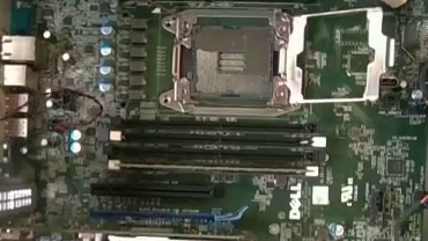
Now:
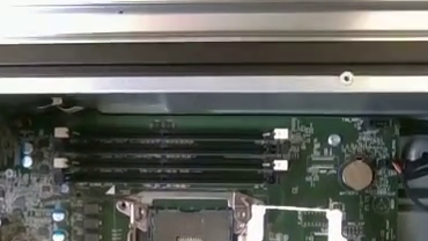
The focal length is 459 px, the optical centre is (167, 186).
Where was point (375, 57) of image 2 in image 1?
out of view
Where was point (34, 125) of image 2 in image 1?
out of view
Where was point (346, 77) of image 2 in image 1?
out of view
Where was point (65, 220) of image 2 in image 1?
[112, 36]
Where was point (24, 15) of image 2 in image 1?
out of view
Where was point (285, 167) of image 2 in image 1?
out of view
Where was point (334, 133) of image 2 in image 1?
out of view
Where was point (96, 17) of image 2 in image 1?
out of view
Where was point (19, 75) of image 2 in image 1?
out of view
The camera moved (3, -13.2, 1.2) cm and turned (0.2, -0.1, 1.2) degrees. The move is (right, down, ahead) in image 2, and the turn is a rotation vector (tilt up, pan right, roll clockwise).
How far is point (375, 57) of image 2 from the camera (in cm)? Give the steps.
Same point in image 1: out of view, so can't triangulate
Depth ~ 16.5 cm
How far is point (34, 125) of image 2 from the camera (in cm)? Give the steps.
Same point in image 1: out of view, so can't triangulate
Depth ~ 32.6 cm
